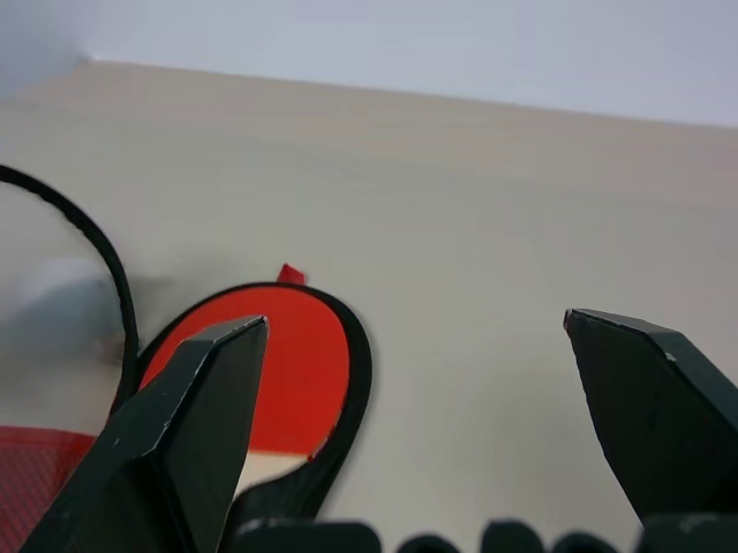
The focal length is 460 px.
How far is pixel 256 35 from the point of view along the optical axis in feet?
2.28

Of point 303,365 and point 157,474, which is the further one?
point 303,365

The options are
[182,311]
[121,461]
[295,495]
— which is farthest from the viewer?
[182,311]

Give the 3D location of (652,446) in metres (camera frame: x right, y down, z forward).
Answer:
(0.047, 0.028, 0.073)

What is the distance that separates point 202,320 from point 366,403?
0.453 ft

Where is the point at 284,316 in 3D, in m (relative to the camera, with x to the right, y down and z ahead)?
(-0.059, 0.030, 0.340)

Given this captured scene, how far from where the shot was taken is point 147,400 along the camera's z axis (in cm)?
6.5

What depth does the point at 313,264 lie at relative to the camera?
39.8 cm

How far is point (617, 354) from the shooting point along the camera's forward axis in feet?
0.27

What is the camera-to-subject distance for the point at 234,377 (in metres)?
0.08

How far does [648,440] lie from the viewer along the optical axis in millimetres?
74

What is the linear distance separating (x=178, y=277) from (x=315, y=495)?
0.22m

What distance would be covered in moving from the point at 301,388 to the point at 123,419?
0.795 ft

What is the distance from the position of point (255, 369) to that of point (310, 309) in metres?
0.25

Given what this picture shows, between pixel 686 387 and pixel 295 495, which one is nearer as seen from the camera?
pixel 686 387

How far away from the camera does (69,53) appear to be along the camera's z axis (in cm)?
83.1

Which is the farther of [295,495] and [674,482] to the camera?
[295,495]

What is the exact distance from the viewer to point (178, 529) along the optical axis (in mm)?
61

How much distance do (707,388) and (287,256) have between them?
362mm

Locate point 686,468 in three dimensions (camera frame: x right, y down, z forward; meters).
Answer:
(0.048, 0.028, 0.066)

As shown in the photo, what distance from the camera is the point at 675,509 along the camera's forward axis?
2.69 inches

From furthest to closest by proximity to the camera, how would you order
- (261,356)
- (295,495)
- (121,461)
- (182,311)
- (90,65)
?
1. (90,65)
2. (182,311)
3. (295,495)
4. (261,356)
5. (121,461)
